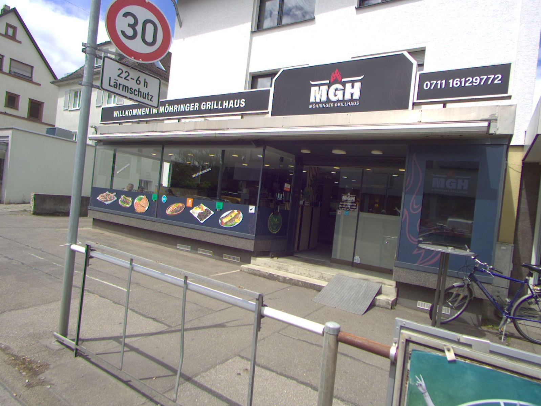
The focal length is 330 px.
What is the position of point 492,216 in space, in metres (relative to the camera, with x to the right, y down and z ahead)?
(3.27, 0.19, 4.84)

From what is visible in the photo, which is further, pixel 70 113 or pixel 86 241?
pixel 70 113

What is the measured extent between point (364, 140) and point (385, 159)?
1315 mm

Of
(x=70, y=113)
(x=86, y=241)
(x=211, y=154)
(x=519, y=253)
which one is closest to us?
(x=519, y=253)

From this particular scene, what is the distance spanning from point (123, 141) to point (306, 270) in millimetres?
6780

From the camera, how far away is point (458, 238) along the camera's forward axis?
5074 millimetres

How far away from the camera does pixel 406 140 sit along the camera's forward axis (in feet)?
18.1

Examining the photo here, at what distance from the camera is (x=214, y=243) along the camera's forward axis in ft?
25.2

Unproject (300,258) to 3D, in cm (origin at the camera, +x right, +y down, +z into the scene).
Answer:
(70, 126, 786)

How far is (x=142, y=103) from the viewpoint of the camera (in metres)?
3.38

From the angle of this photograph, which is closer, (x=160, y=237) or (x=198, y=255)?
(x=198, y=255)

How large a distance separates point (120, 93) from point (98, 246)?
593cm

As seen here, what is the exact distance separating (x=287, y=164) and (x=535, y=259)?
6303mm

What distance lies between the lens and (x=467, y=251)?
499cm

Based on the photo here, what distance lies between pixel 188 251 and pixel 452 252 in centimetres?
597

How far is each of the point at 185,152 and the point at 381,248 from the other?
615 centimetres

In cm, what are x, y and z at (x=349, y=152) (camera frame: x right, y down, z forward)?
(161, -99, 679)

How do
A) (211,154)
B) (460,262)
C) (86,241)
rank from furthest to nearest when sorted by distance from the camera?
1. (211,154)
2. (86,241)
3. (460,262)

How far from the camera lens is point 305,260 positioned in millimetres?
7628

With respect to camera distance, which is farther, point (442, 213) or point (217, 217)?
point (217, 217)

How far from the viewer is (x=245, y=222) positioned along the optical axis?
728 cm

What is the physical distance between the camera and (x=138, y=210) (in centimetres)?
931

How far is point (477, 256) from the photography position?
4.70 meters
